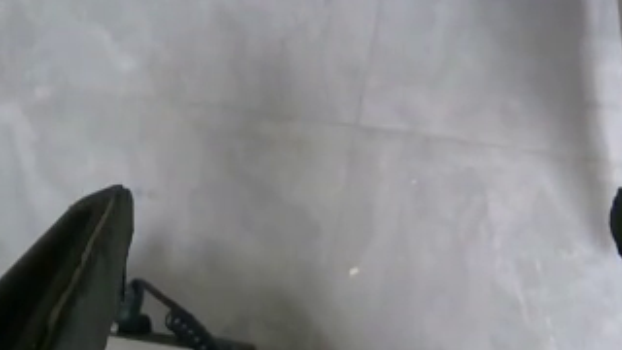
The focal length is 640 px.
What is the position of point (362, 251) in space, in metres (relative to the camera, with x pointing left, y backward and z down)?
(-0.065, -0.801, 0.097)

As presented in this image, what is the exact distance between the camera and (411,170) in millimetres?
818

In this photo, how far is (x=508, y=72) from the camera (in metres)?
0.832

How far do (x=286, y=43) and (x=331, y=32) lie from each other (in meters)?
0.063

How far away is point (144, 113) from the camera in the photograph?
2.947ft

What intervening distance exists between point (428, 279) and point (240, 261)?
0.241 meters

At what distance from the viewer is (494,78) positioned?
83.3 cm

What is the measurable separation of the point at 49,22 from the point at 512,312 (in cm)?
75.9

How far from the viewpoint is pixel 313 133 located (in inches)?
33.54

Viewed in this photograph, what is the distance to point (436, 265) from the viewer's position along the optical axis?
2.564ft

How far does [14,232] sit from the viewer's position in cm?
88.6

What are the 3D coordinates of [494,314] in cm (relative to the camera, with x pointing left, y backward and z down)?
(-22.2, -75.5, 16.8)

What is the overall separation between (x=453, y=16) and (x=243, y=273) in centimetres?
43.8

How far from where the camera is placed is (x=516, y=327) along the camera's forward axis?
74.8 centimetres

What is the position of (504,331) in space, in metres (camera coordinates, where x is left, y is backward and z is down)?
(-0.232, -0.748, 0.188)

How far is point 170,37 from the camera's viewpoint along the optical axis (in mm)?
920

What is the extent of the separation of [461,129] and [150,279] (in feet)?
1.473

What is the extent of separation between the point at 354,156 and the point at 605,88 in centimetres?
32.9
